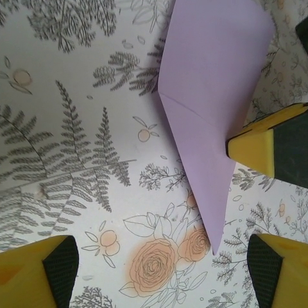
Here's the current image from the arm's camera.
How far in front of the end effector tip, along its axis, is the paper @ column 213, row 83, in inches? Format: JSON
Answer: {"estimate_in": 4.8}
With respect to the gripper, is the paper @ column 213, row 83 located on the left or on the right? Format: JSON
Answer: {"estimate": "right"}
